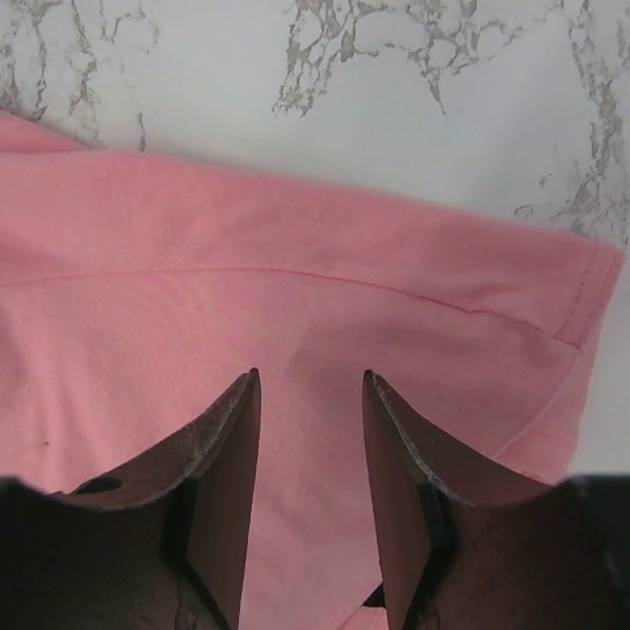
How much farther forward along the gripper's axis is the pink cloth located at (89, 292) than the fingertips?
3.9 cm
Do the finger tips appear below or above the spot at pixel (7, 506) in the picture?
above
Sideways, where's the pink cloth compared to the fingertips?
7.5 cm to the left
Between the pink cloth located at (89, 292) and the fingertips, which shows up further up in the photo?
the pink cloth located at (89, 292)
